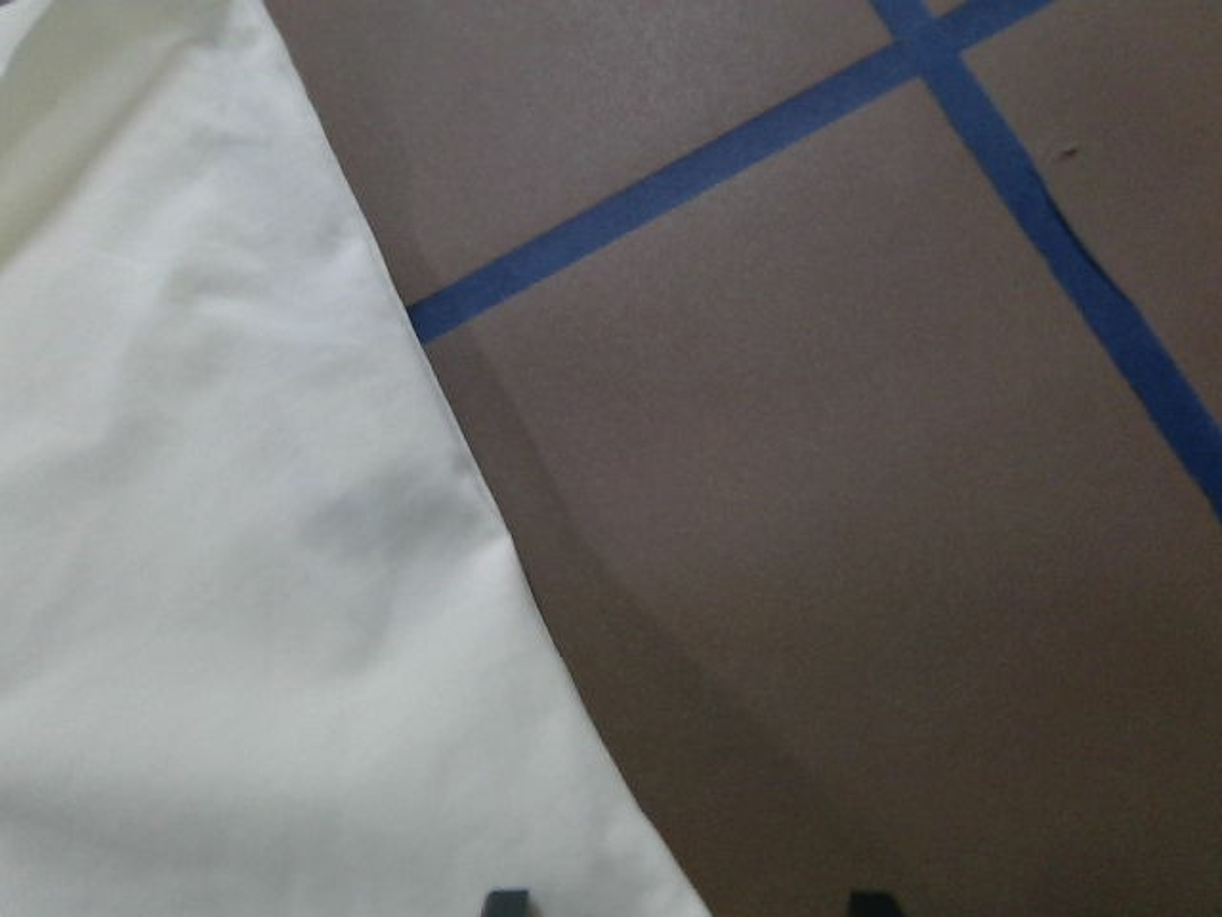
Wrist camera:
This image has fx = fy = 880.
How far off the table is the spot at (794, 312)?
0.000 meters
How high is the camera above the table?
0.187 meters
